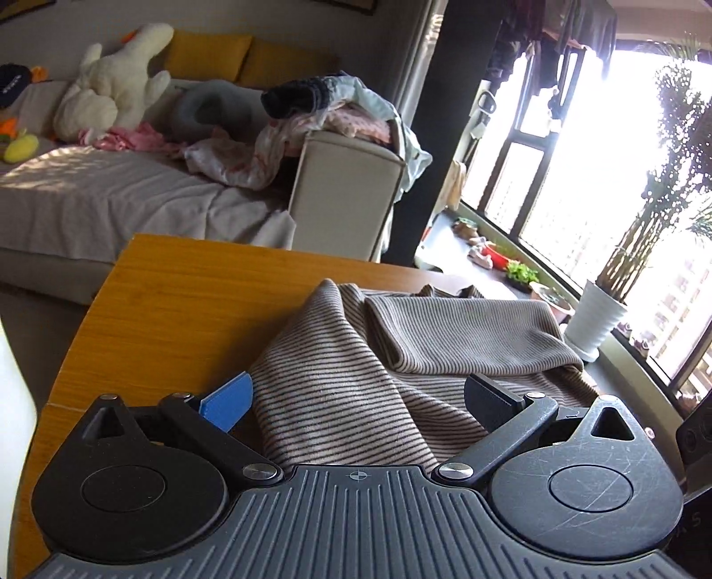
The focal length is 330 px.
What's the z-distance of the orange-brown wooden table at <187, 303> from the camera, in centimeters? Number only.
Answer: 27.6
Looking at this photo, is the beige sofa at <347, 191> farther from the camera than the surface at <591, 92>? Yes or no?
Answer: No.
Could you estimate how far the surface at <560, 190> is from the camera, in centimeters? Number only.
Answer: 233.9
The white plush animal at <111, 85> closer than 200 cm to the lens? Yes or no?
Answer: Yes.
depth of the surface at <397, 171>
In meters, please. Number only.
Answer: 0.741
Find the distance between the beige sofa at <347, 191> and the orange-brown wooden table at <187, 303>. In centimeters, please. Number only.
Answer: 54.7
